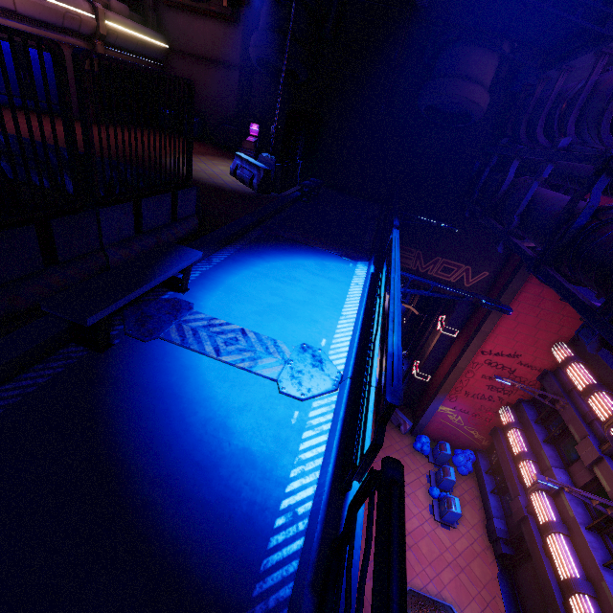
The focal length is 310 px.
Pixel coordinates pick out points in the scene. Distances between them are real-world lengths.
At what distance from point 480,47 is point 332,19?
620 cm

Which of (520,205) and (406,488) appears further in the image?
(406,488)

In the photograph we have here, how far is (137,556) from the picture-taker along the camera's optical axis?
2.20m

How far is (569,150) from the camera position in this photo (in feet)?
24.6

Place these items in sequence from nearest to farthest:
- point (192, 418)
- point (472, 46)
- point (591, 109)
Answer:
point (192, 418)
point (591, 109)
point (472, 46)

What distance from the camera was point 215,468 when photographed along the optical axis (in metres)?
2.83

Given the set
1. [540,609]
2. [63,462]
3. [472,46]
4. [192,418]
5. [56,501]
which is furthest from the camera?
[540,609]

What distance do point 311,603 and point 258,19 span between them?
2276 centimetres

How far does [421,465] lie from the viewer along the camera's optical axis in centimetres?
1825

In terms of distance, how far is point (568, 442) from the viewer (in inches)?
549

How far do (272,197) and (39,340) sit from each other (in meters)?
9.03

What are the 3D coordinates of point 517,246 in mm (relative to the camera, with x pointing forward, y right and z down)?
(7848, 5408, -1533)

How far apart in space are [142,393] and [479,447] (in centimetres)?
2181

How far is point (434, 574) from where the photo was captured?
13.8 m

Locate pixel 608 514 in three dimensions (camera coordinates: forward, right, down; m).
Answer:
(9.92, 9.78, 6.74)

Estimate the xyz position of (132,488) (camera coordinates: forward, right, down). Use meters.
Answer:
(2.55, -1.44, 1.52)

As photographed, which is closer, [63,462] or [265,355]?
[63,462]

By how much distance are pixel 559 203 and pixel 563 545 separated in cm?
1247

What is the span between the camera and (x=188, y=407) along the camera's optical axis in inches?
130

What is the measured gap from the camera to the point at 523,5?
24.1 ft

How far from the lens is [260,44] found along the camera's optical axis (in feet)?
39.2

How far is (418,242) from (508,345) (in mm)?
6950

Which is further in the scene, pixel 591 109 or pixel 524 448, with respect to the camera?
pixel 524 448
